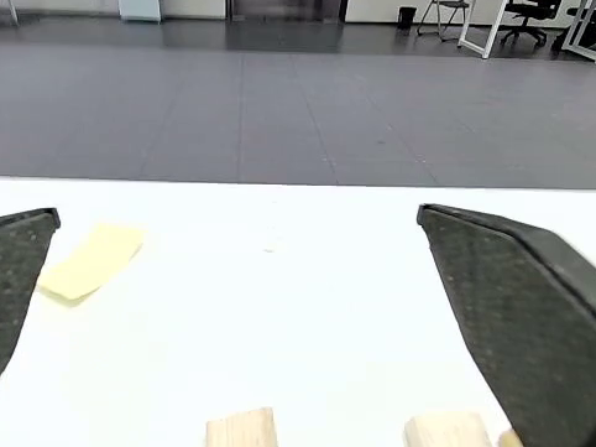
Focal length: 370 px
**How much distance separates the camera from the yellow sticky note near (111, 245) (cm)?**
I'd estimate 33.1 cm.

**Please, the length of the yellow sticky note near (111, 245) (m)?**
0.086 m, roughly.

